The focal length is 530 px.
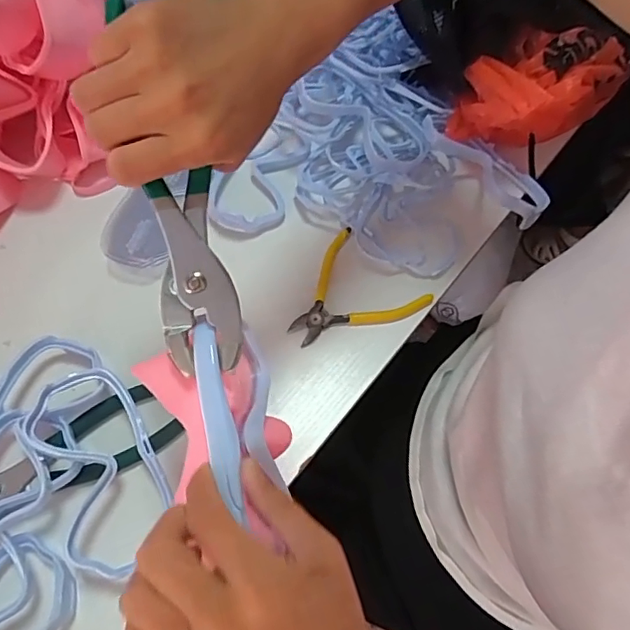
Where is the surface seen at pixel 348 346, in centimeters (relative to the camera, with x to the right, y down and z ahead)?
(2.9, 2.8, 46.5)

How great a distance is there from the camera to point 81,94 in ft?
0.81

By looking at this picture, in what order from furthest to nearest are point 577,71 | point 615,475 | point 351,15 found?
1. point 577,71
2. point 351,15
3. point 615,475

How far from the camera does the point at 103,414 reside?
0.43 metres

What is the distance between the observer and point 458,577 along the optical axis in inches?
18.25

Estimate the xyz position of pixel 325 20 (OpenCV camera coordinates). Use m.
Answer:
(0.005, -0.151, 0.272)

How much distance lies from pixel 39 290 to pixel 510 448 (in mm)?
428

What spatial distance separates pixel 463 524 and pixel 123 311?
0.35m

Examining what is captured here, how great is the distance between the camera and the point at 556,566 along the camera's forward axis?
0.898ft

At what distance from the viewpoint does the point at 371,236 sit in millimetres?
506

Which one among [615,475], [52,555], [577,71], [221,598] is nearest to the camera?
[221,598]

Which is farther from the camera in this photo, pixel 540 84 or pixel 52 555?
pixel 540 84

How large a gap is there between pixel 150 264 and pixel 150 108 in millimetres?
251

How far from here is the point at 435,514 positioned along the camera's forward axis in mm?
459

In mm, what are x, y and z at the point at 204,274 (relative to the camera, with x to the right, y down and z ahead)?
(-58, -22, 278)

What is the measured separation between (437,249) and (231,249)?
0.20m

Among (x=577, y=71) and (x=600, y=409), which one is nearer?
(x=600, y=409)

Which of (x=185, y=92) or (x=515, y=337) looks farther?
(x=515, y=337)

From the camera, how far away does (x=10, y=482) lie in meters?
0.40

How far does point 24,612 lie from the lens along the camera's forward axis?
1.194 feet

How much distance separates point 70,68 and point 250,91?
0.35m

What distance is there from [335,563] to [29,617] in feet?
0.82

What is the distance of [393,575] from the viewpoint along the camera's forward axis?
581 mm
